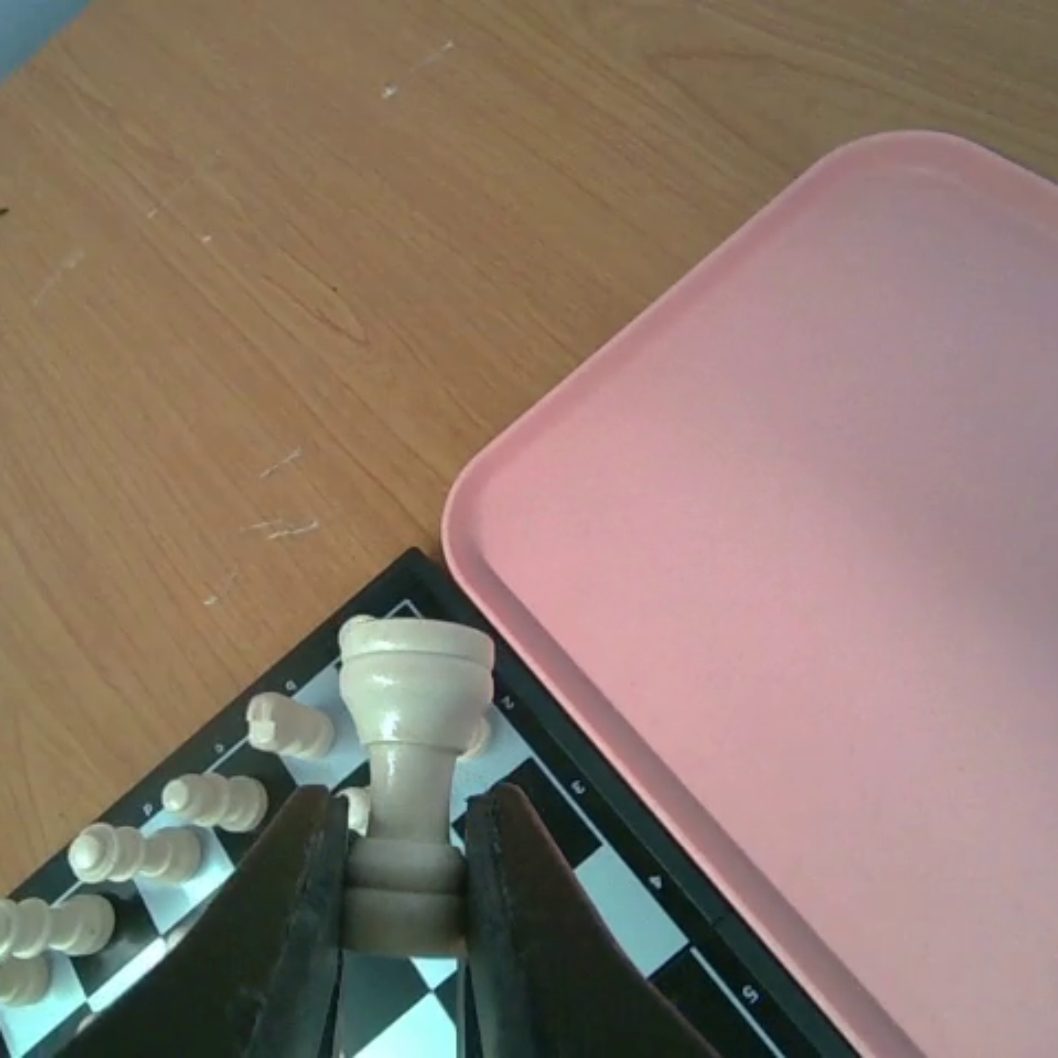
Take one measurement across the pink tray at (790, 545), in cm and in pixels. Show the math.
True size: about 23.6 cm
Opposite edges: (774, 201), (774, 948)
Size in pixels = 948 - 201 = 747 px
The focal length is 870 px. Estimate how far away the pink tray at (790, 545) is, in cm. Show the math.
Distance = focal length * true size / size in pixels = 870 * 23.6 / 747 = 27.5 cm
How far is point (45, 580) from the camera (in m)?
0.358
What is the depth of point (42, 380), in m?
0.400
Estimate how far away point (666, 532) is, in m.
0.279
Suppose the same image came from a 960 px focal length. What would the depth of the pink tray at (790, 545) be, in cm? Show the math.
Distance = focal length * true size / size in pixels = 960 * 23.6 / 747 = 30.3 cm
